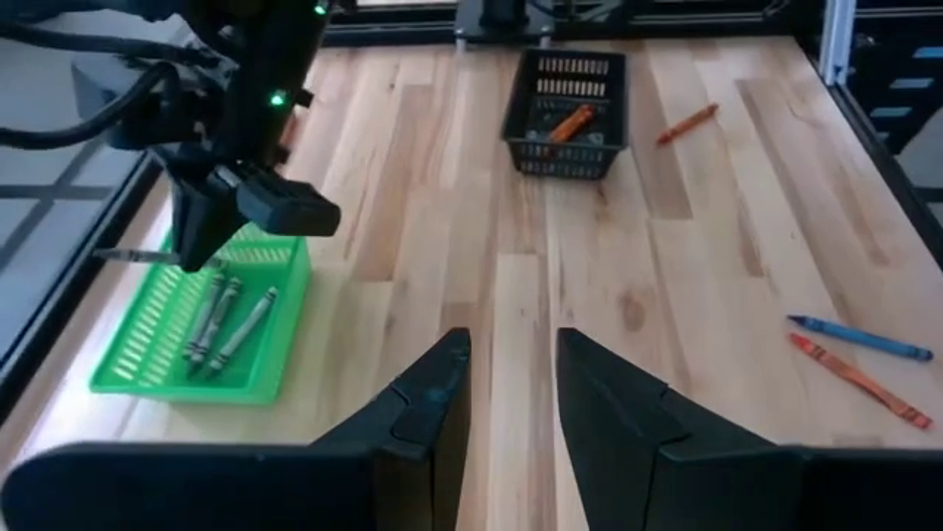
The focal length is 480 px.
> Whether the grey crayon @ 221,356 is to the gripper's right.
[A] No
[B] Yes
[A]
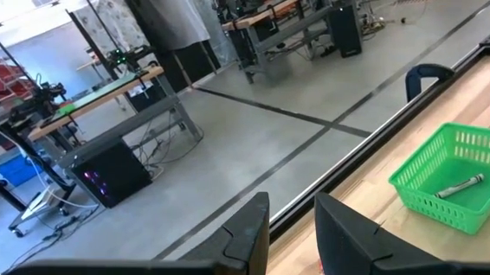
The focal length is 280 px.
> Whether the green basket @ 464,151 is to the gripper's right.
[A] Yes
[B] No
[A]
